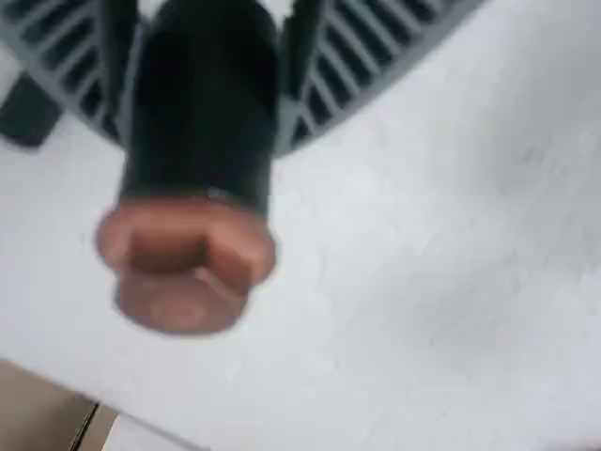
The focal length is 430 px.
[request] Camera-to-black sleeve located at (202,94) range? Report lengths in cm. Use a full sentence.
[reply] The depth of the black sleeve located at (202,94) is 10.8 cm.
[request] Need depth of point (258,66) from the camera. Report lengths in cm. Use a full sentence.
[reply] Along the camera's viewing axis, point (258,66) is 12.1 cm out.
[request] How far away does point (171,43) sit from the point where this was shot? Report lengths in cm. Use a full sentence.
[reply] The camera sees point (171,43) at a depth of 11.7 cm.
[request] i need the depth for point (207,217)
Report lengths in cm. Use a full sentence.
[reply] Point (207,217) appears at a camera distance of 9.3 cm.
